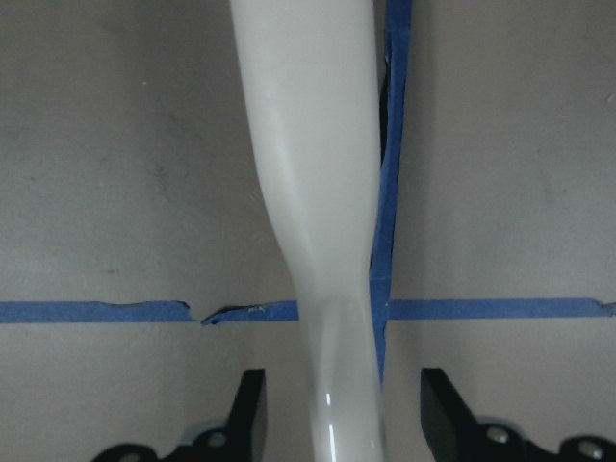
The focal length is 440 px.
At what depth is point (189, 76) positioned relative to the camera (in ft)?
0.56

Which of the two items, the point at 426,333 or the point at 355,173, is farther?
the point at 426,333

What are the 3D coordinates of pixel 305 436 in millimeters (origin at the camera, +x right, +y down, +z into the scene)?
(-4, 102, 217)

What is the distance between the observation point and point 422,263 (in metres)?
0.20

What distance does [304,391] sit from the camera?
21.0cm

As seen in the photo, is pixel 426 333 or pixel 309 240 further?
pixel 426 333

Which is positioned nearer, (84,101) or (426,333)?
(84,101)

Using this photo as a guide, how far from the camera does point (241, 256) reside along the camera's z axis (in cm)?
19.0

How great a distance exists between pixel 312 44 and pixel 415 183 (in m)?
0.09

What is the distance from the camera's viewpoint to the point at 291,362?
0.21 m

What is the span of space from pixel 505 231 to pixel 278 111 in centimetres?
12.4

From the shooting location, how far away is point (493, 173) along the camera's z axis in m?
0.19

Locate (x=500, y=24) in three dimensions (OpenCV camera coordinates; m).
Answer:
(0.073, -0.079, 0.173)

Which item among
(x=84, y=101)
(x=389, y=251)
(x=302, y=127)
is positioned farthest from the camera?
(x=389, y=251)

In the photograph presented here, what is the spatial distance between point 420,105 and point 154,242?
12.2 centimetres

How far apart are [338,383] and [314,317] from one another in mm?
22

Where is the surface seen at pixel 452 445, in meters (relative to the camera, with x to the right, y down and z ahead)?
(0.039, 0.060, 0.123)

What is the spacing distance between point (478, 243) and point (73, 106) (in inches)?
6.89

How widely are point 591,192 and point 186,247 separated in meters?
0.18

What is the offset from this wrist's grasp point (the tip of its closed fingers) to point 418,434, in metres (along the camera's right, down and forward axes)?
(0.041, 0.043, 0.061)

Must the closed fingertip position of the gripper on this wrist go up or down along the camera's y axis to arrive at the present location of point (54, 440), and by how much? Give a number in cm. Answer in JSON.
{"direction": "down", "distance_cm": 3.9}

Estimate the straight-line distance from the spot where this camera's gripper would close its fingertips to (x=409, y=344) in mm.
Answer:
59

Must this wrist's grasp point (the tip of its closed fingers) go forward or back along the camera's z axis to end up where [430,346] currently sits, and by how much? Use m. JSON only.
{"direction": "forward", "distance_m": 0.049}

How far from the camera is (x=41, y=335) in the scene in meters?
0.19

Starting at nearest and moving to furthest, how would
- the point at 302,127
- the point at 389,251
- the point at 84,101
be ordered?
the point at 302,127 < the point at 84,101 < the point at 389,251

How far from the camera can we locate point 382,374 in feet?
0.69

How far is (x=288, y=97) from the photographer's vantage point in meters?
0.12
